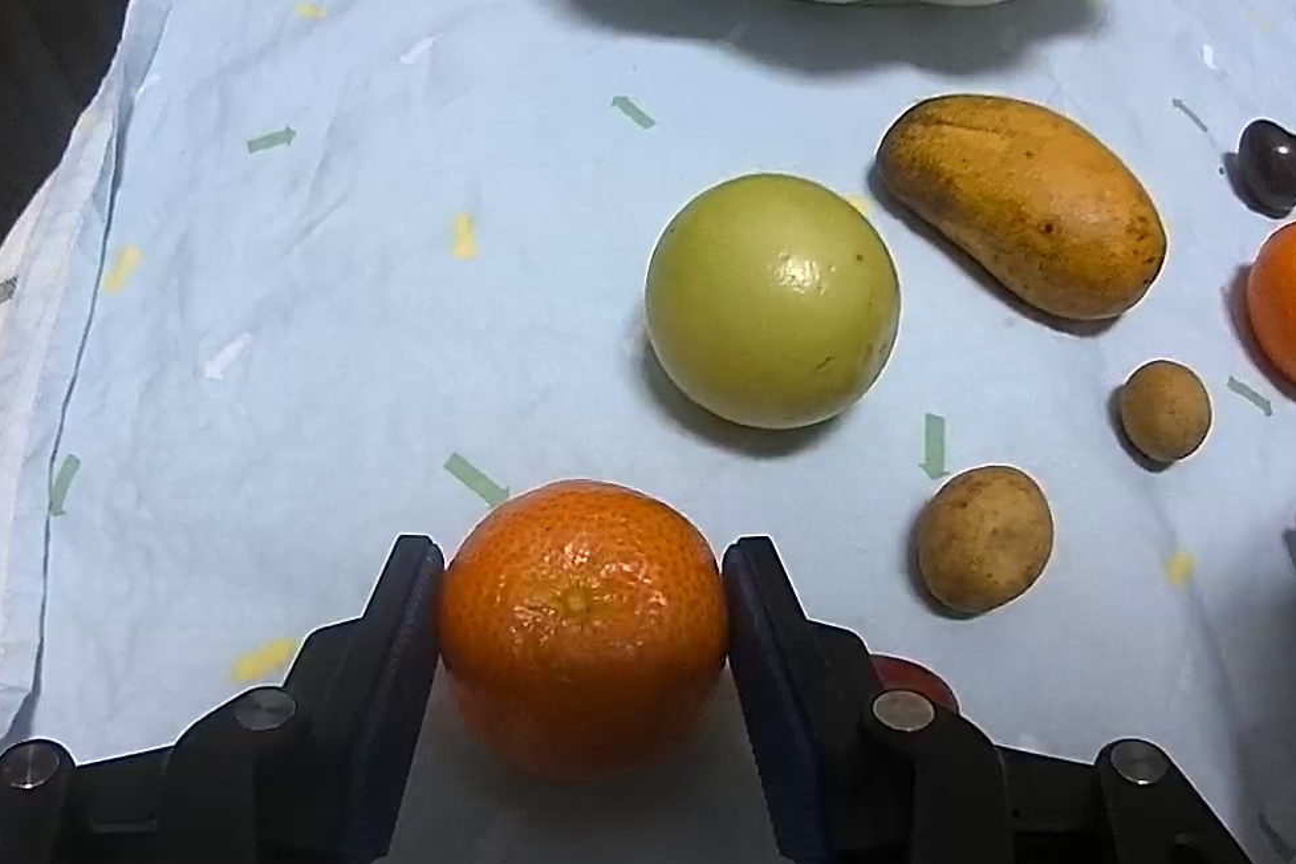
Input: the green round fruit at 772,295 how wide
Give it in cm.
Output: 4.6cm
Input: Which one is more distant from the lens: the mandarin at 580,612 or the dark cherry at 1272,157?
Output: The dark cherry
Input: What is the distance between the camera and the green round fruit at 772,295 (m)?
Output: 0.134m
